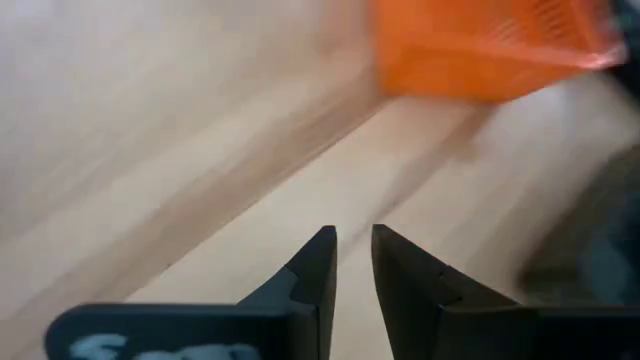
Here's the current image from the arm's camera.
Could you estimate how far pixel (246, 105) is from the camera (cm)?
16.7
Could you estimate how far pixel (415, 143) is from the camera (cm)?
18.3
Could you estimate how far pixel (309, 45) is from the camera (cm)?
19.0
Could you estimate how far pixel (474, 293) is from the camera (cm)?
6.1
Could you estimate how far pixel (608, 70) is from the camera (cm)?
24.1
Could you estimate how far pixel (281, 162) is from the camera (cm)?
16.1
